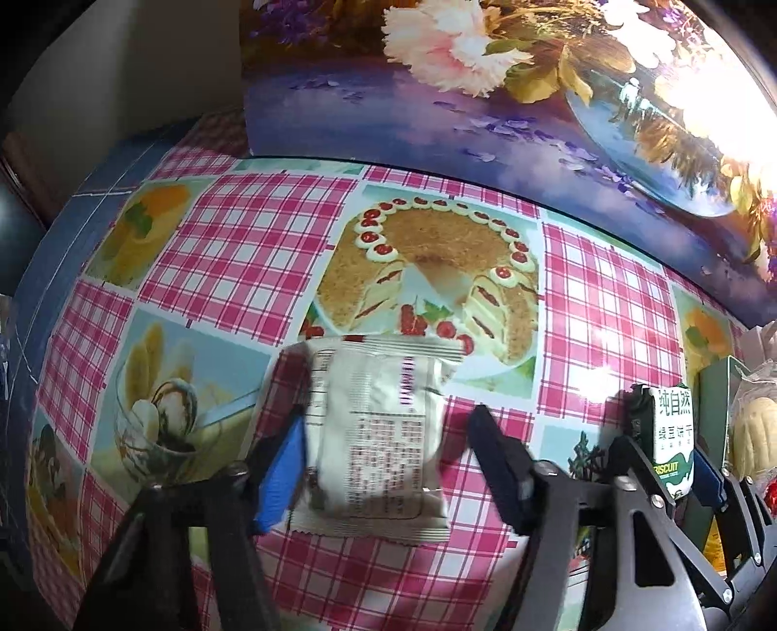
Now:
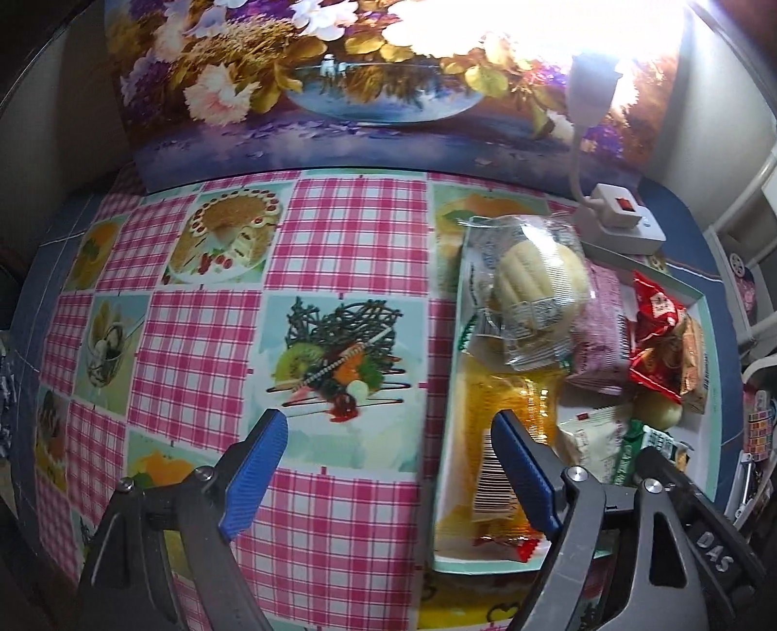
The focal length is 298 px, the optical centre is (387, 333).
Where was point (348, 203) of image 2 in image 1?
[615, 289]
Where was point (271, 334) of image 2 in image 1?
hidden
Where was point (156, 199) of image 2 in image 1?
[268, 167]
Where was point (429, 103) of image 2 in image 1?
[699, 195]
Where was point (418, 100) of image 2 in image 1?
[693, 187]
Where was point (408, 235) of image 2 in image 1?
[668, 354]
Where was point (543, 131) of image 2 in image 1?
[752, 257]
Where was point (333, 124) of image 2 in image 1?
[608, 167]
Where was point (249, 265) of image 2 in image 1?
[508, 361]
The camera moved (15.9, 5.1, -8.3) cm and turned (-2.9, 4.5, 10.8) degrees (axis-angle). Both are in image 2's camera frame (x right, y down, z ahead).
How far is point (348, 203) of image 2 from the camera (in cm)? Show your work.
Match in image 1: (615, 289)
Lens distortion: too large to triangulate
Depth ~ 24.0 cm
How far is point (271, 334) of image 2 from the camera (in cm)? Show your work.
Match in image 1: hidden, so can't triangulate
Depth ~ 20.2 cm
